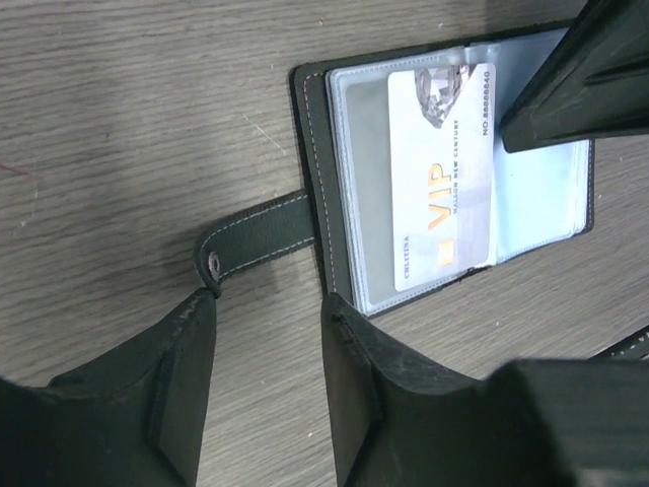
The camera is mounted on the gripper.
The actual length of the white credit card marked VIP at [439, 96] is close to 0.085 metres.
